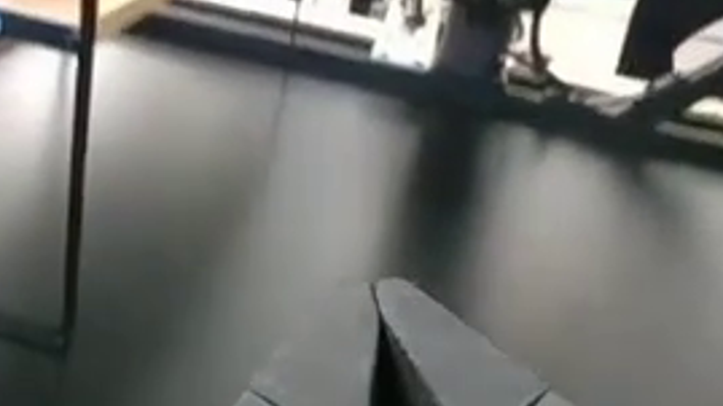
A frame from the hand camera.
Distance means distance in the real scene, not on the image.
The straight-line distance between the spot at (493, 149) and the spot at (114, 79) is 288 mm.
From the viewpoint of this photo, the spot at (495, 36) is 729 mm away.
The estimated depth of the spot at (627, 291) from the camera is 515 mm.
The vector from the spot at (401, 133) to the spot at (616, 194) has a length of 158 mm.
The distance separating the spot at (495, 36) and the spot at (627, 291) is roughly 290 mm.
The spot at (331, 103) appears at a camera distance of 677 mm.
